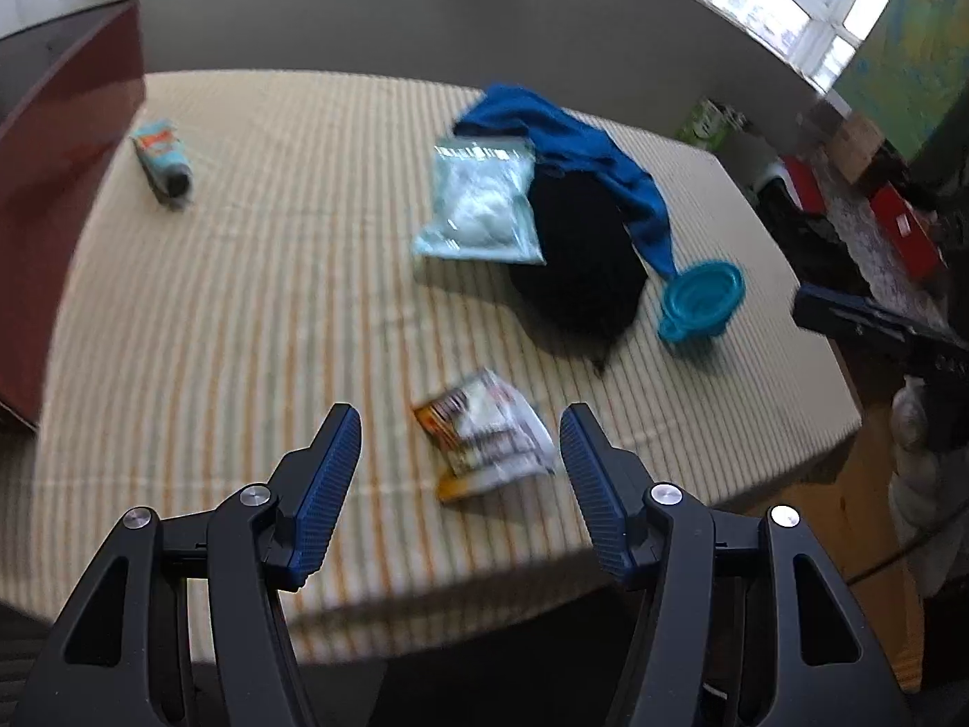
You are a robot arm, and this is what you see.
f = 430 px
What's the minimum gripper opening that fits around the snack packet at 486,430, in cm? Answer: 4.7cm
